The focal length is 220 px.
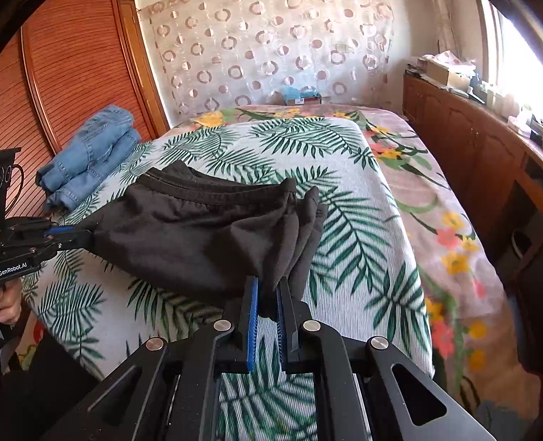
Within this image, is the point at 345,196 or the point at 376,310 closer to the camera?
the point at 376,310

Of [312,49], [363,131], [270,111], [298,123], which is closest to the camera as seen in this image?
[298,123]

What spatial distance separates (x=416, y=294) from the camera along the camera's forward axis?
0.383 feet

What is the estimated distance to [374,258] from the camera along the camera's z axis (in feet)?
0.485

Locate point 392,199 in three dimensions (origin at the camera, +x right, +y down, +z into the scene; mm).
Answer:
(113, -20, 187)

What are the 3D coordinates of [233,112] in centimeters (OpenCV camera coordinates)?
(-22.3, -63.7, 120.4)

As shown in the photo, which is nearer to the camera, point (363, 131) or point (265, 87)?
point (363, 131)

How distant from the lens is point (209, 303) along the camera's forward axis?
0.431ft

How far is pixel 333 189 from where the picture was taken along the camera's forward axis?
212 millimetres

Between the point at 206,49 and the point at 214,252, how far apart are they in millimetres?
2041

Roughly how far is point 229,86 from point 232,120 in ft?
2.795

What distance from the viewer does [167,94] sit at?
176.7cm

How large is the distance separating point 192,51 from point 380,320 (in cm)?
218.2

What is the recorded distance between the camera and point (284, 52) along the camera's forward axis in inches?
56.49

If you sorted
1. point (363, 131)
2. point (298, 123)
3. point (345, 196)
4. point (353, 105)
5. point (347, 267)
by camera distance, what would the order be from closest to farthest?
point (347, 267) → point (345, 196) → point (298, 123) → point (363, 131) → point (353, 105)

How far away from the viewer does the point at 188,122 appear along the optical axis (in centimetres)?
118.3

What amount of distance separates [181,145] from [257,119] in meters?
0.857

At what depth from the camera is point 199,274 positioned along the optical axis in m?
0.138

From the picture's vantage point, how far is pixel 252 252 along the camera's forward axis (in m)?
0.137

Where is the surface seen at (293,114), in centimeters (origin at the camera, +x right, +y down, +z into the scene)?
(11.8, -57.2, 111.3)

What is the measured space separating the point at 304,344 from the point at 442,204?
65.8cm

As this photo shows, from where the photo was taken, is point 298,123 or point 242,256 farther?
point 298,123
